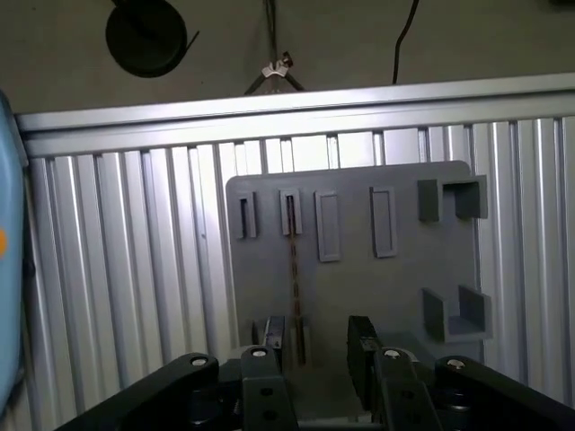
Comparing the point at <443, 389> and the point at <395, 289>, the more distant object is the point at <395, 289>.
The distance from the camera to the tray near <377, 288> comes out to 30.2 cm.
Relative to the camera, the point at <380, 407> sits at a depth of 9.2 cm.
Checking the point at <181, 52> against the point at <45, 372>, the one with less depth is the point at <45, 372>.
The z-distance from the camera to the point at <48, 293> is 30.1 cm.
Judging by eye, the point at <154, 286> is 30.3 cm from the camera.
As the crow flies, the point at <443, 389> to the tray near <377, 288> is 19.9 cm.
